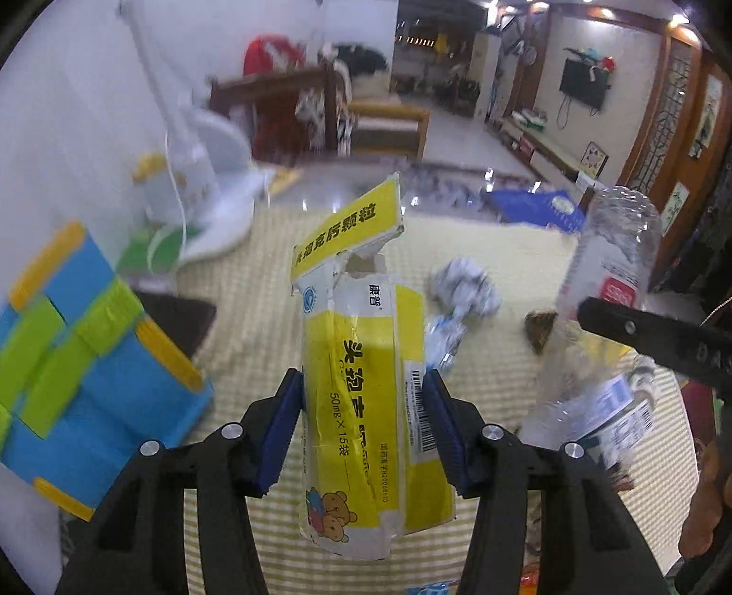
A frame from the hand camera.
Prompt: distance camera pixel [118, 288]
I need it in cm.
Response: It's 14.2 cm away.

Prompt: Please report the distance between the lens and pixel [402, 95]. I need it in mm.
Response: Close to 4614 mm.

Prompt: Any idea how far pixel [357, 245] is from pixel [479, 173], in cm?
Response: Around 58.7 cm.

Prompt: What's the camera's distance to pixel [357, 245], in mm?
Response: It's 107 mm away.

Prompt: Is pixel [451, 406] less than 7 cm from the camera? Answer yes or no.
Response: no

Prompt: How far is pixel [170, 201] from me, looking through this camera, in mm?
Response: I'd estimate 313 mm.

